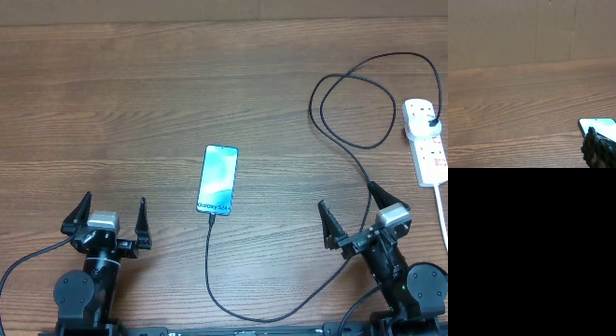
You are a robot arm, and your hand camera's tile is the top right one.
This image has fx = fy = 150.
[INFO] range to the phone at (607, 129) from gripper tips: 11 in
